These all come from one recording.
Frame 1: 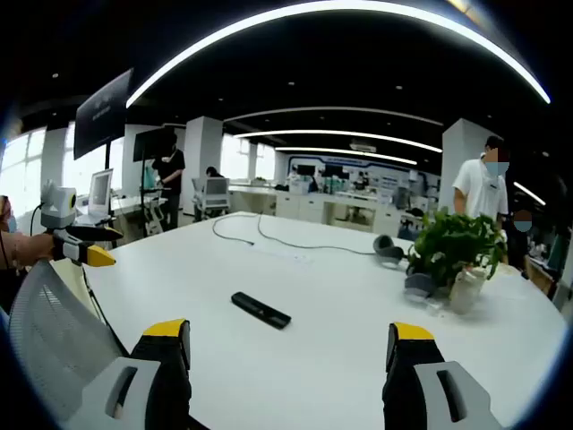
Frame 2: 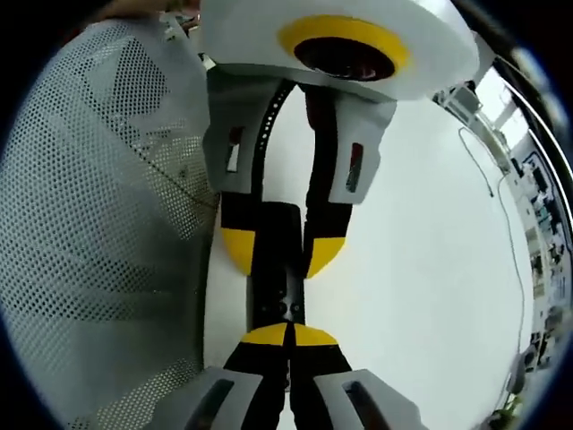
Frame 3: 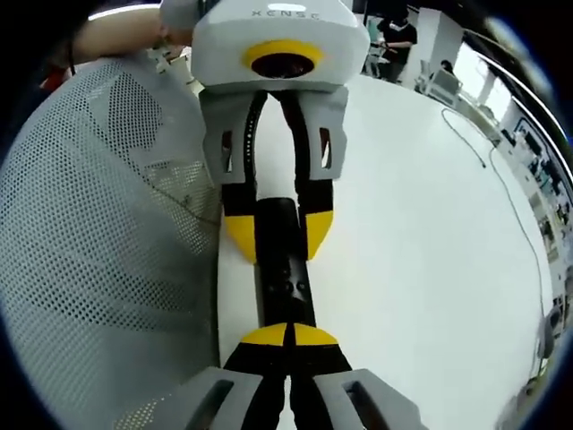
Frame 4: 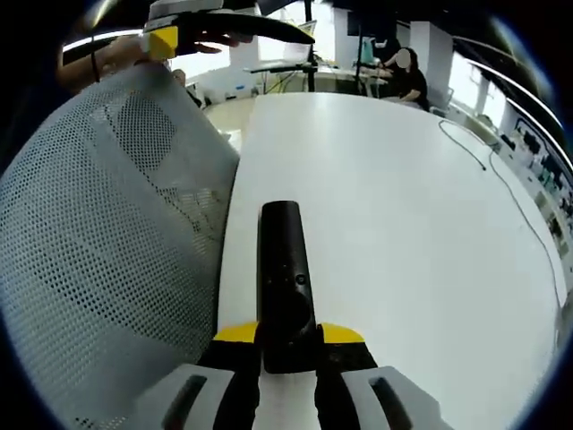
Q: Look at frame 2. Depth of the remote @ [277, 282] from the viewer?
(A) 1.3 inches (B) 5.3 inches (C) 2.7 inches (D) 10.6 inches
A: (B) 5.3 inches
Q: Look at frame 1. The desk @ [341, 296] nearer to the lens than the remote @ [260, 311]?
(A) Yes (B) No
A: (B) No
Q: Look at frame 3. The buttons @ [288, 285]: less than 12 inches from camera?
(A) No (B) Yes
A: (B) Yes
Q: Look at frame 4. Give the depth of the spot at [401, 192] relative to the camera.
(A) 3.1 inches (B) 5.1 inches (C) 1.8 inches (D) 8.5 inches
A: (D) 8.5 inches
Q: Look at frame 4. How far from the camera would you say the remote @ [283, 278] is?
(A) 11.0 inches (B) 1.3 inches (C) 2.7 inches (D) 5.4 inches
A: (D) 5.4 inches
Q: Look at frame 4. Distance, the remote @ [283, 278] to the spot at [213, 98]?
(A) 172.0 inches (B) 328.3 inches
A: (A) 172.0 inches
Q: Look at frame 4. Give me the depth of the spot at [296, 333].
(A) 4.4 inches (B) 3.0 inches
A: (A) 4.4 inches
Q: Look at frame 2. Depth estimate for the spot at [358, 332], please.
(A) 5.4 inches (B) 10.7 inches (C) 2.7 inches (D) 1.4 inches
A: (A) 5.4 inches
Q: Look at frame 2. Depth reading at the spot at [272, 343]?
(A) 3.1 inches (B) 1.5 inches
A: (A) 3.1 inches
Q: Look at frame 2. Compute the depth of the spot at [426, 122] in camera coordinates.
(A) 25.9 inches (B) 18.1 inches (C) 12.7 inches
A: (C) 12.7 inches
